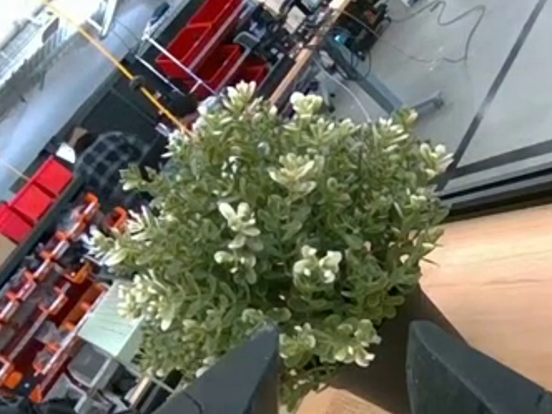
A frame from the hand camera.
Q1. How far do I shift left or right to line up with the potted plant @ x=281, y=238? In mm, please.
A1. Left: 12 mm

Q2. Distance the end effector must still advance to draw level with the potted plant @ x=281, y=238? In mm, please.
A2. About 138 mm

